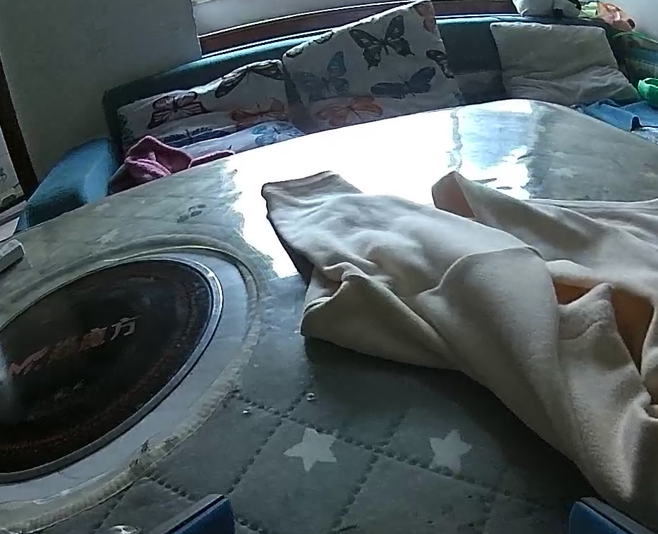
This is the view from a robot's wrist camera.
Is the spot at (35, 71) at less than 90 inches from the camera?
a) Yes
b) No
a)

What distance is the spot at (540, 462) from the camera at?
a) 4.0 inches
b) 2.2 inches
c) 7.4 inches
c)

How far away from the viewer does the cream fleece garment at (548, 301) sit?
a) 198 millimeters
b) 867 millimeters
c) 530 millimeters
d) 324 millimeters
a)

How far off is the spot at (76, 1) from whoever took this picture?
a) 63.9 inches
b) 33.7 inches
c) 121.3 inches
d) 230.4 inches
a)

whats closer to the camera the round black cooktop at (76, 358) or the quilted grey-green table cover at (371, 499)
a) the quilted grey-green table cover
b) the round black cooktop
a)

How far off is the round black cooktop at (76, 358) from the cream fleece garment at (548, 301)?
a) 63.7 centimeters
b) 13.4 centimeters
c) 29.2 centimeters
c)

